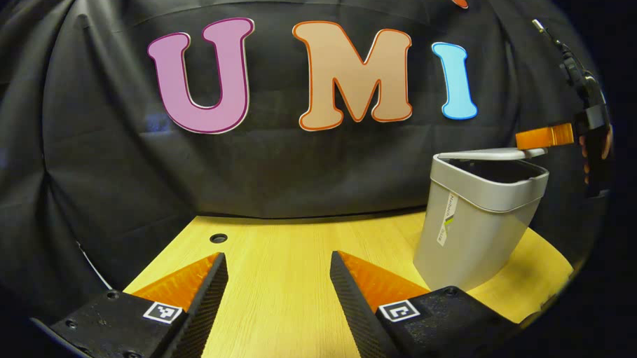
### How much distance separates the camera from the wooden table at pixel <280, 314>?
12.8in.

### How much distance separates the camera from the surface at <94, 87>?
12.4in.

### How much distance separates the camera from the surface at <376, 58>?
17.9in.

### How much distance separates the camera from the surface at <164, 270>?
15.6in.

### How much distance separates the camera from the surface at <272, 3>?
14.3in.

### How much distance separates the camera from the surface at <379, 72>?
18.6in.

